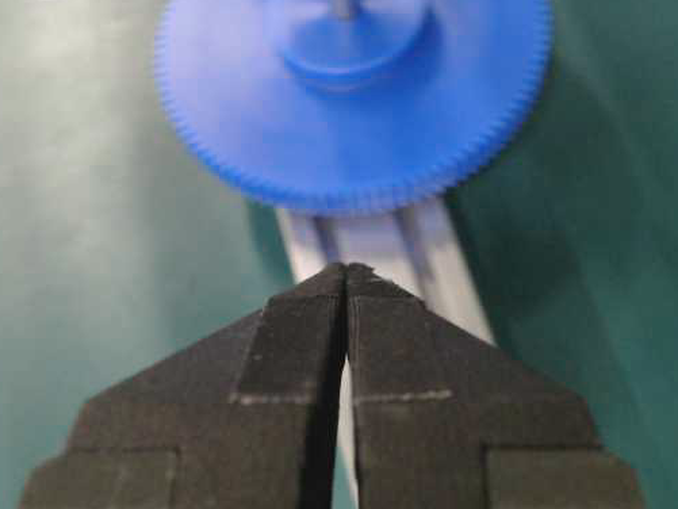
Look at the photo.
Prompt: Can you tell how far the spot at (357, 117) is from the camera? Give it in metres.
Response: 0.311 metres.

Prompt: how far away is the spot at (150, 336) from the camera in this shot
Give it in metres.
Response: 0.343 metres.

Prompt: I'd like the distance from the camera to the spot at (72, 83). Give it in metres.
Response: 0.410 metres.

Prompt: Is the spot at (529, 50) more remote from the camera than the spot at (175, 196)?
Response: No.

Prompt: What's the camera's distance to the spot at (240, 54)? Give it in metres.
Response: 0.331 metres.

